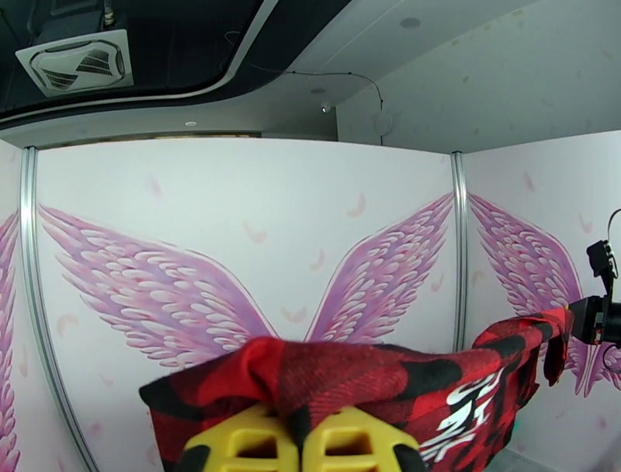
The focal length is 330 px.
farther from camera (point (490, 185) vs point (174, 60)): Point (174, 60)
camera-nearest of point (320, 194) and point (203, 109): Point (320, 194)
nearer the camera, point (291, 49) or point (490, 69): Point (490, 69)
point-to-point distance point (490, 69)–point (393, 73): 3.3 feet
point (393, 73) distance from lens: 8.0 feet
